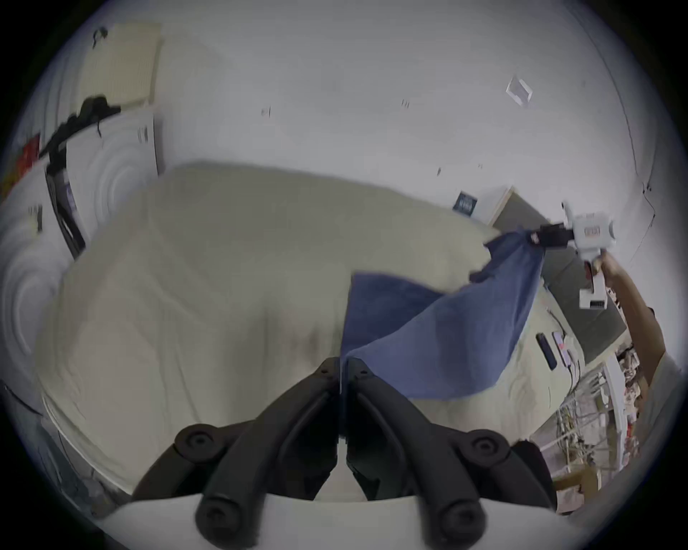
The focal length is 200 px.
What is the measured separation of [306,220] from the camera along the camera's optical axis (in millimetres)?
573

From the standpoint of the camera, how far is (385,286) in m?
0.445

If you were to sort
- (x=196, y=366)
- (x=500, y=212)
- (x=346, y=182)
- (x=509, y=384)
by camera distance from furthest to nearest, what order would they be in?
(x=500, y=212) → (x=346, y=182) → (x=509, y=384) → (x=196, y=366)

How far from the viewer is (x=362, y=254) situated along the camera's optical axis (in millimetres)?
524

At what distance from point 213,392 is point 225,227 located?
0.395 meters

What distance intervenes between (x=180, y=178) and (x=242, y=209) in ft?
1.447

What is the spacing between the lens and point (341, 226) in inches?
23.53

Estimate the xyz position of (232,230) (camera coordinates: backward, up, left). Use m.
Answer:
(-0.460, 0.117, 0.286)

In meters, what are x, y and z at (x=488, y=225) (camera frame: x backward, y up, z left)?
(-1.233, 0.378, -1.074)

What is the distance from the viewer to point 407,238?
0.655 metres

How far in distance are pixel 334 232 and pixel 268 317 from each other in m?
0.317

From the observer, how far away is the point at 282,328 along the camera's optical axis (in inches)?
12.98

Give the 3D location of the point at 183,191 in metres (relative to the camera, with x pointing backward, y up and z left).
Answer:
(-0.535, 0.302, 0.575)

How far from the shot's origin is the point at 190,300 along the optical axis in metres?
0.305

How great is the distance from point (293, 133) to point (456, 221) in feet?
3.159

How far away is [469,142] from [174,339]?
4.811 feet

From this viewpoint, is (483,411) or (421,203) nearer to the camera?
(483,411)

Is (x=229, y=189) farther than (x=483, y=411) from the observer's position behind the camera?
Yes

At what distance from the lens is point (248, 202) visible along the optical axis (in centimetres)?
57.4

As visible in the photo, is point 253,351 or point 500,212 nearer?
point 253,351

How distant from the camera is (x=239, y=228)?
471mm

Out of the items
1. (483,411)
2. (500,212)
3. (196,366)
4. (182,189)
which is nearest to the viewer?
(196,366)

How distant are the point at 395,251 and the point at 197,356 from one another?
541 millimetres
